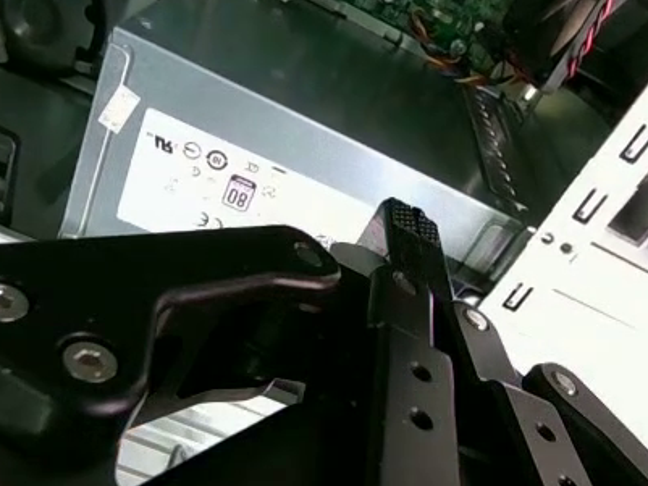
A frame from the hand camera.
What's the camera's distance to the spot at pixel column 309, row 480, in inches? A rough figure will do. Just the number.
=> 3
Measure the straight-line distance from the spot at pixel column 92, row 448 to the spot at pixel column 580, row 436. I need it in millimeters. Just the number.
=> 77
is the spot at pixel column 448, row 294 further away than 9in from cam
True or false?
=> false
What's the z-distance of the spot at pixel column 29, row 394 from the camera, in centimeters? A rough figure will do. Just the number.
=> 7
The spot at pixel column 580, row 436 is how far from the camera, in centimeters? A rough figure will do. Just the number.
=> 10
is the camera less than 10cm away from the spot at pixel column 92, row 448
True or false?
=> true
